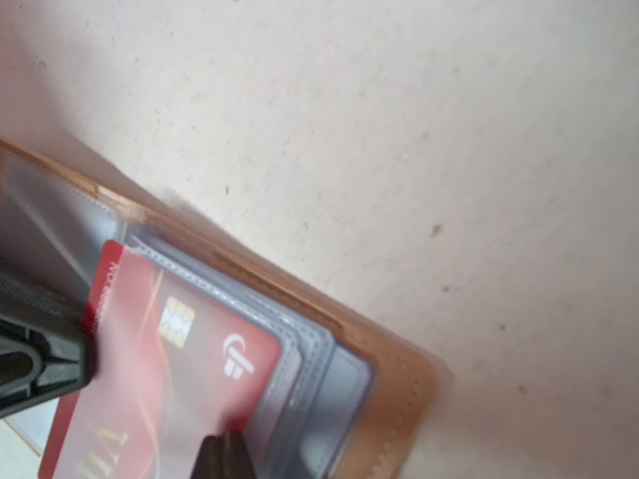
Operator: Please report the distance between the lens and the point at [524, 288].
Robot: Roughly 8.2 cm.
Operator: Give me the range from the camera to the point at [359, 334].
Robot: About 9.2 cm from the camera.
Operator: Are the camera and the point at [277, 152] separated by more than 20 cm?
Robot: No
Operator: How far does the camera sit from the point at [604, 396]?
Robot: Depth: 8.1 cm.
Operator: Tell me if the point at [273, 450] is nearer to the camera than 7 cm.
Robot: No
